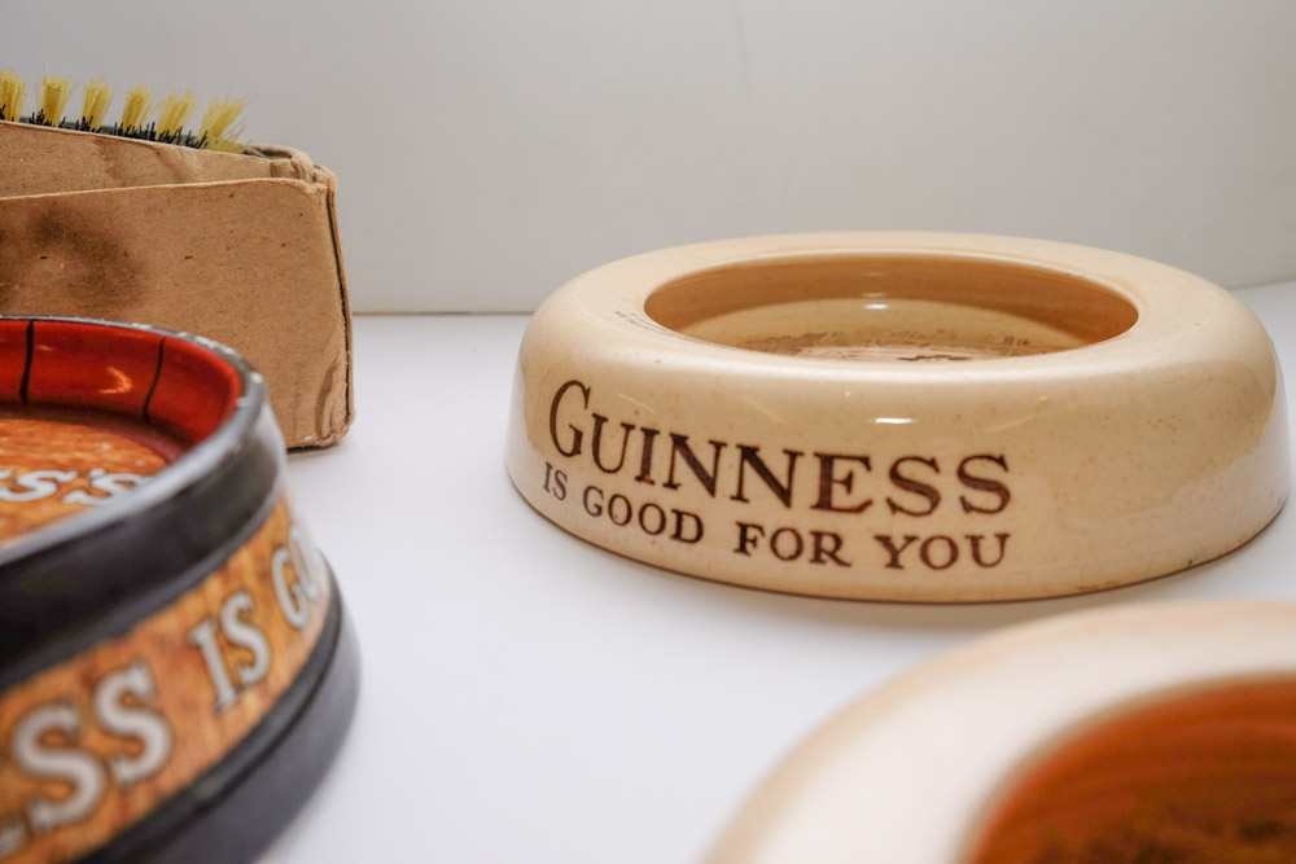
Please estimate the real-world length of the cream ceramic ashtray at pixel (902,415), taking its longest visible dimension. (in mm) Tell me briefly. 143 mm, roughly.
please estimate depth for the cream ceramic ashtray at pixel (902,415)
(in mm) Answer in a sentence. The depth is 308 mm.
